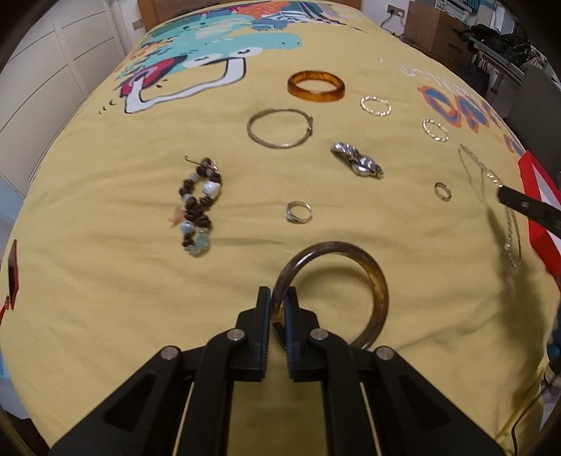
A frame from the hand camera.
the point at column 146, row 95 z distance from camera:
276 mm
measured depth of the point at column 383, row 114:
206 mm
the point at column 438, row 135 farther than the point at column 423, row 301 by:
69 mm
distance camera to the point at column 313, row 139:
191 mm
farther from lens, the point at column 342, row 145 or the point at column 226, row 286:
The point at column 342, row 145
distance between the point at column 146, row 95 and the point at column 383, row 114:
390 mm
